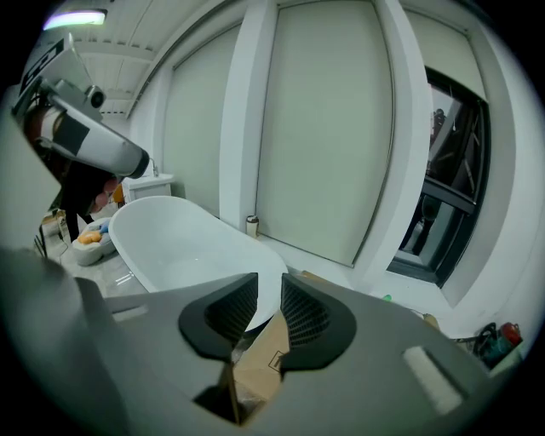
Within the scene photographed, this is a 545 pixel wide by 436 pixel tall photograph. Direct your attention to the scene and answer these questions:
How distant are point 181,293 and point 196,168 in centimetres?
144.6

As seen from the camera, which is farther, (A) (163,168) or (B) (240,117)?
(A) (163,168)

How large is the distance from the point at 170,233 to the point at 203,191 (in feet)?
1.733

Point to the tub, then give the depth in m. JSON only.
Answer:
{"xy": [179, 242], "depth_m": 0.938}

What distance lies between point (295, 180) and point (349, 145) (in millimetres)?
379

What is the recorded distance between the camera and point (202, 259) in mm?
942

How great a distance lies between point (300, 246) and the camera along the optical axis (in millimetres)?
914

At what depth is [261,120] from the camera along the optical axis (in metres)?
0.764

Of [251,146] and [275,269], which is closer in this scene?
[275,269]

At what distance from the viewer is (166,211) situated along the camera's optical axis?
36.61 inches

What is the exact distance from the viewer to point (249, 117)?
2.204 feet

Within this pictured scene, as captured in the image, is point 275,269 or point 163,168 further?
point 163,168

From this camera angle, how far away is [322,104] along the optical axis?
57.5 cm

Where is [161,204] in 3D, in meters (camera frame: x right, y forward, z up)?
(-0.958, 0.914, 0.083)

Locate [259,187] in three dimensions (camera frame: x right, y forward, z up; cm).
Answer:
(-9.3, 93.0, 19.6)

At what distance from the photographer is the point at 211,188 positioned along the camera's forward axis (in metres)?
1.150

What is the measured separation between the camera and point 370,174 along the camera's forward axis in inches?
22.73

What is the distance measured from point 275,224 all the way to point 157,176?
1.568 metres
